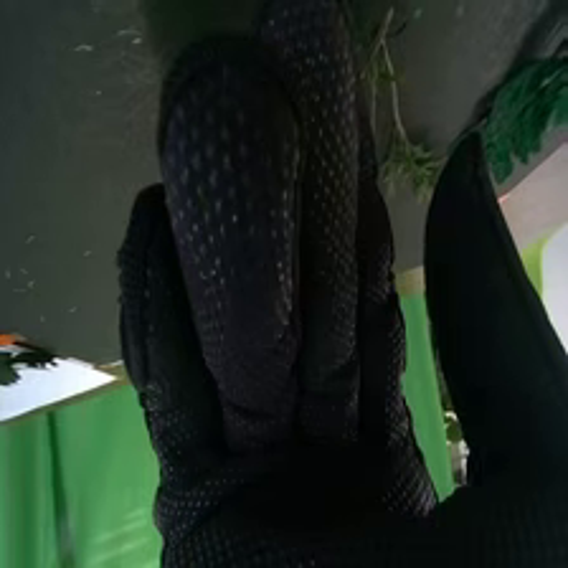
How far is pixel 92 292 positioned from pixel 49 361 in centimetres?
11.0

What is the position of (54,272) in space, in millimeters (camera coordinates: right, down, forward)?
(-138, -3, 169)

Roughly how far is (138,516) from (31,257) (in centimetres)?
124.0

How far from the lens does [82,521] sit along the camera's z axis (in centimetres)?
112.4

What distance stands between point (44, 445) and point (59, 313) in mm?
1287

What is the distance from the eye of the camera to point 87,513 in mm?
1131

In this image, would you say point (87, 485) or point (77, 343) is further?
point (87, 485)

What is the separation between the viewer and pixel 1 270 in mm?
153

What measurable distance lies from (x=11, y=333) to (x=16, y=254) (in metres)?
0.084

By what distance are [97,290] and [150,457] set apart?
3.827 ft

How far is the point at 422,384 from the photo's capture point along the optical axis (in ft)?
4.203

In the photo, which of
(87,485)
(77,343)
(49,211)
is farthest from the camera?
(87,485)

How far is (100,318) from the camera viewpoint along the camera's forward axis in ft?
0.760

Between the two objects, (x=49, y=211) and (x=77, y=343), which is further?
(x=77, y=343)

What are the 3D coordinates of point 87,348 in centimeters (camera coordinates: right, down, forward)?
(-19.0, 3.6, 27.1)

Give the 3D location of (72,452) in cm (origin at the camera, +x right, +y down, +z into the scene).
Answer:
(-87.1, 39.0, 115.2)

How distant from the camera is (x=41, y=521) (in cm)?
110.3

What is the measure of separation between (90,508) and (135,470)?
179 millimetres

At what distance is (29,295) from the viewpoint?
0.178m

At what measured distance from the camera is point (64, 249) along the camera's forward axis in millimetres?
158

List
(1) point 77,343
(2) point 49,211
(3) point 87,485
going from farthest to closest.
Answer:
(3) point 87,485 > (1) point 77,343 > (2) point 49,211

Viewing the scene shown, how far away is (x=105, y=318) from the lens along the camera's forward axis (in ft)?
0.769
